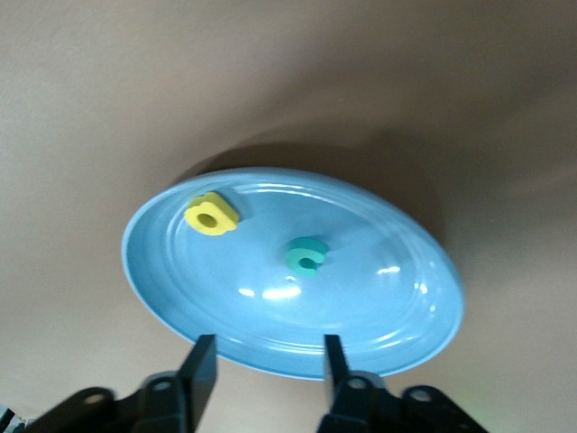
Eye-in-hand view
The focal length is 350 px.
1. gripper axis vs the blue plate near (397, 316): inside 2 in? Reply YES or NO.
NO
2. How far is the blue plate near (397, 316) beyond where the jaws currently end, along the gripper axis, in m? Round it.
0.06 m or so.
